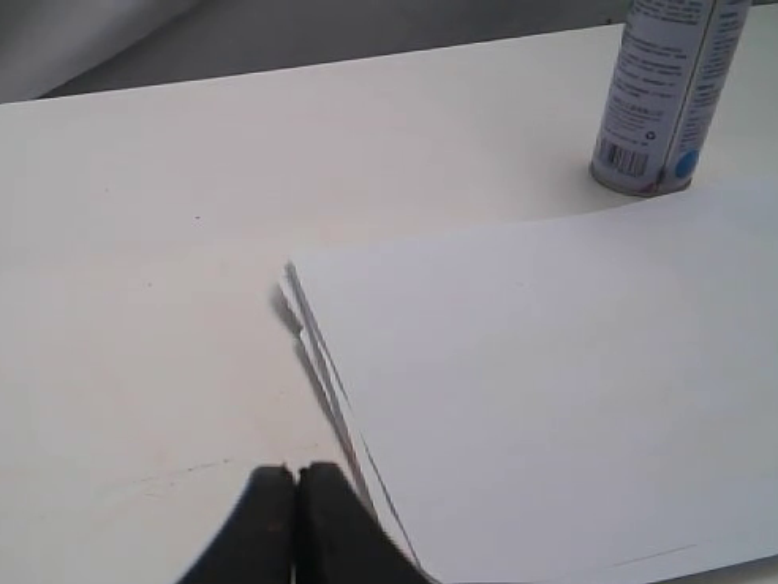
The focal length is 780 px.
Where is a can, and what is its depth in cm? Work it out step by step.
Pixel: (664, 95)
Opposite edges: (614, 73), (715, 106)
Size in the image = sqrt((715 - 614)^2 + (106 - 73)^2) = 106 px
Real size: about 5.8 cm
Distance = focal length * real size / size in the image = 780 * 5.8 / 106 = 42.7 cm
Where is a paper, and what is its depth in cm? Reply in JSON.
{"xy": [562, 398], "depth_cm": 34.4}
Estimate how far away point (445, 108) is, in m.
0.588
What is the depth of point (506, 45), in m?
0.676
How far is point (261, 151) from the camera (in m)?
0.545
